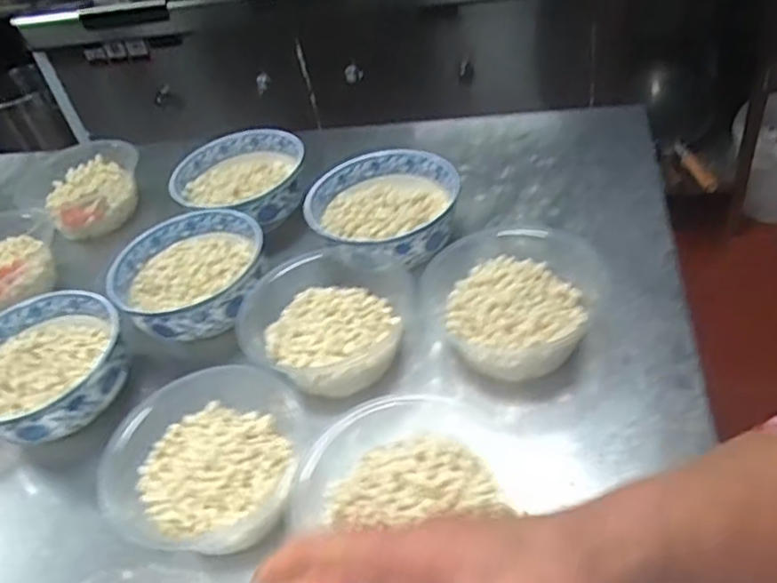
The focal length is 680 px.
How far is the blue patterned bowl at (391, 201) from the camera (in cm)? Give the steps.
Edges: (303, 206), (455, 206)
Physical span ≈ 17.7 cm
Apparent span = 455 − 303 = 152 px
Depth = focal length × physical span ÷ apparent span = 680 × 17.7 ÷ 152 = 79.2 cm
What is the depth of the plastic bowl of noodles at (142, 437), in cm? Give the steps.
Edges: (98, 465), (298, 465)
Physical span ≈ 17.3 cm
Apparent span = 298 − 98 = 200 px
Depth = focal length × physical span ÷ apparent span = 680 × 17.3 ÷ 200 = 58.8 cm
